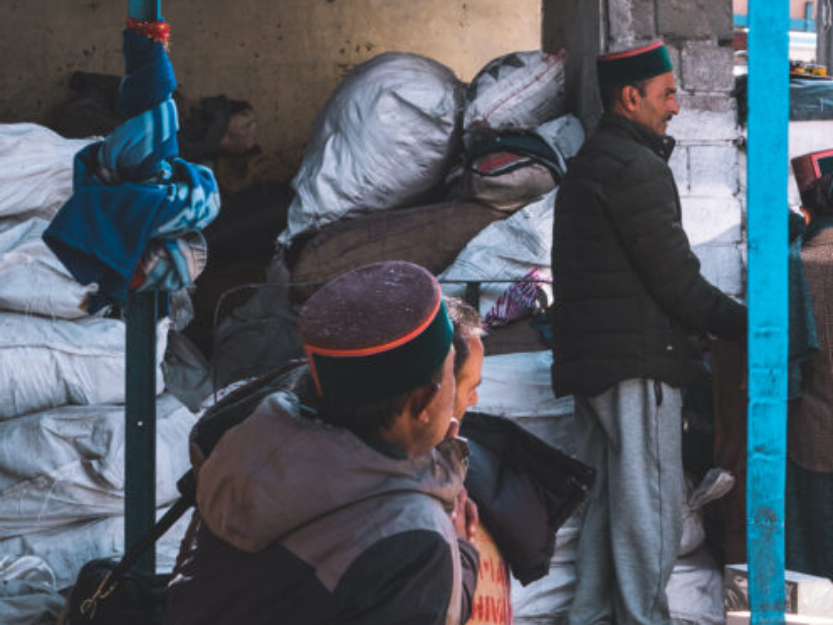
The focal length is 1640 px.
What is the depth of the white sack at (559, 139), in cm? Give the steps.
Edges: (545, 122), (575, 156)
Physical span ≈ 18.1 cm
Span in the image = √((575 − 545)² + (156 − 122)²) = 45 px
Distance from the camera = focal length × physical span / span in the image = 1640 × 18.1 / 45 = 659.6 cm
